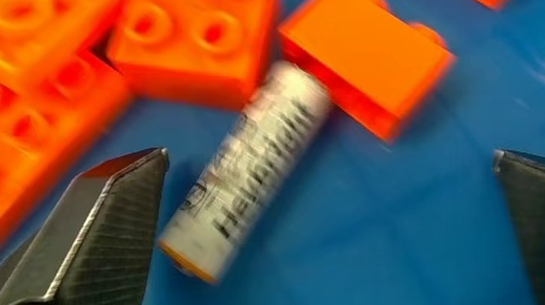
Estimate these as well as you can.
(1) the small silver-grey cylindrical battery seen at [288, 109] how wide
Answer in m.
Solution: roughly 0.015 meters
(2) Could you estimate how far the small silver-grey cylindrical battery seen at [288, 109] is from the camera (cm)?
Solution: roughly 9.8 centimeters
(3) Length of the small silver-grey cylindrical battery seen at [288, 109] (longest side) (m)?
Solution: roughly 0.047 meters
